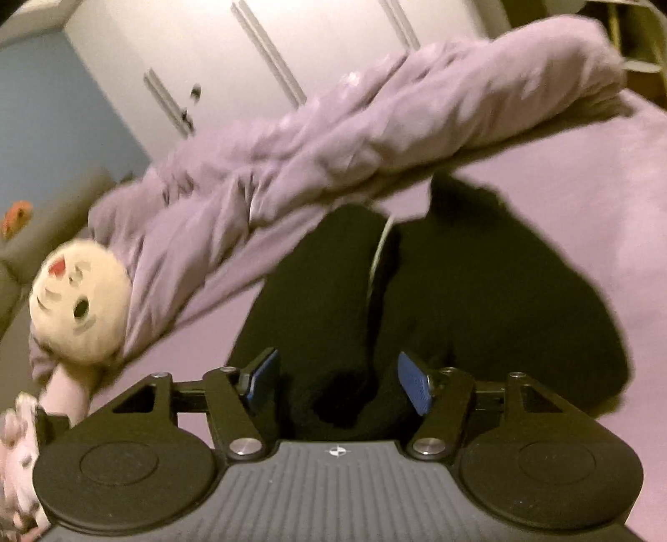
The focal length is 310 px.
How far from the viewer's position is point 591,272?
21.4 centimetres

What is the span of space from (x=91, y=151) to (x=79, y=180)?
52.0cm

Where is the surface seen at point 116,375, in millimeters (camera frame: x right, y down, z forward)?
(-489, 207, 541)

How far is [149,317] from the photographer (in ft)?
1.710

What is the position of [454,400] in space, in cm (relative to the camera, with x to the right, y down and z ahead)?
(3.1, 3.1, 7.4)

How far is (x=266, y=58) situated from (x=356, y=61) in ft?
1.798

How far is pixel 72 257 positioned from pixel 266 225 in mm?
462

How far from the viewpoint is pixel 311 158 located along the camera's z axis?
47.0cm

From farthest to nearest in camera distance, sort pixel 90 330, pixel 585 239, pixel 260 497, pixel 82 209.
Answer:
1. pixel 82 209
2. pixel 90 330
3. pixel 585 239
4. pixel 260 497

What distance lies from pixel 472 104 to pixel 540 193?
0.547 feet

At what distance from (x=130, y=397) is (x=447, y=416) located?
8.5 centimetres

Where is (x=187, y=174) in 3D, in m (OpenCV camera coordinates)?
(-0.425, -0.303, 0.772)

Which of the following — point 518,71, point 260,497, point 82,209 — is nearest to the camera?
point 260,497

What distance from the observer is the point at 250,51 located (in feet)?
4.789

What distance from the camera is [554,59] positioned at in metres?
0.289

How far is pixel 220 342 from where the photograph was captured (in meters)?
0.432

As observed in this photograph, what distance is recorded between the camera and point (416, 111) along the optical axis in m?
0.401

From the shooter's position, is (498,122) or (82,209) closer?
(498,122)

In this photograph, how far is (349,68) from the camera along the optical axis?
5.075 ft

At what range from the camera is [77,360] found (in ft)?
1.542

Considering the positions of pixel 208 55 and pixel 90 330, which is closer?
pixel 90 330

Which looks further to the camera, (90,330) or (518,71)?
(90,330)

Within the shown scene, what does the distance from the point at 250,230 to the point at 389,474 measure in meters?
0.545
